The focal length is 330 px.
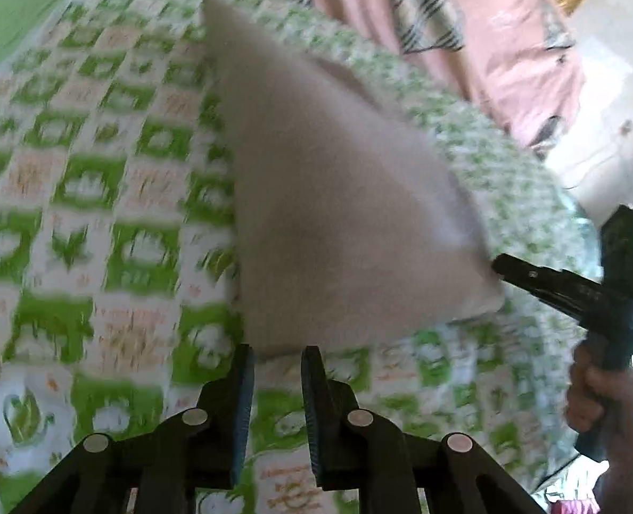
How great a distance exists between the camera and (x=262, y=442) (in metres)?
0.135

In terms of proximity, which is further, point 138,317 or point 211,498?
point 138,317

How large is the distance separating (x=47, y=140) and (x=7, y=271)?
10.0 cm

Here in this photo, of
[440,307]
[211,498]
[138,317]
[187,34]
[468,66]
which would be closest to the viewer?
[211,498]

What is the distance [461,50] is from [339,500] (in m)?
0.721

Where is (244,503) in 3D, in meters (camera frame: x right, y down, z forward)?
(-0.029, 0.110, 0.114)

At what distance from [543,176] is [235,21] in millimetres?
824

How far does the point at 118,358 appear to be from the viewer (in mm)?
120

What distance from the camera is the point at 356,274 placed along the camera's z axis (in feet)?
0.553

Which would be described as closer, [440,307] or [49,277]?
[49,277]

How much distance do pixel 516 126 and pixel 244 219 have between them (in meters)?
0.855

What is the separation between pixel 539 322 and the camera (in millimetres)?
311

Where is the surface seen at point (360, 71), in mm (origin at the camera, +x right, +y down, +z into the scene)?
(72, -278, 434)

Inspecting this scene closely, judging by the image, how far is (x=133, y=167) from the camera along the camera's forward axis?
0.585ft

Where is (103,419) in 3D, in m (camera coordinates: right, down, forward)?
(-0.086, 0.067, 0.102)

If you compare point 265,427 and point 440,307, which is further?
point 440,307

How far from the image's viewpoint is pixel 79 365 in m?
0.107

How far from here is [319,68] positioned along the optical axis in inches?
11.44

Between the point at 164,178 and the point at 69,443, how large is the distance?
16.0 cm

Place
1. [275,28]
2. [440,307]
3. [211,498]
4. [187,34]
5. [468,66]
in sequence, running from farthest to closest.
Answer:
[468,66]
[275,28]
[187,34]
[440,307]
[211,498]

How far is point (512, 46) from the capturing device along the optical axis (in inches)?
21.58

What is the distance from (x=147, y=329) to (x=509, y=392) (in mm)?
292

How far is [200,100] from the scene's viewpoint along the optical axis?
0.798 ft
